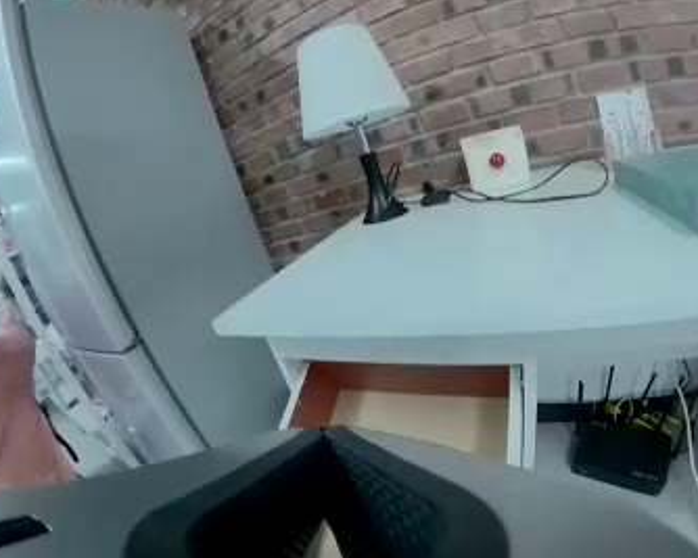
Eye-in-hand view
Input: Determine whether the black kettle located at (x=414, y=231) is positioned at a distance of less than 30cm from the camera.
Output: no black kettle visible
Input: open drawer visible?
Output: yep
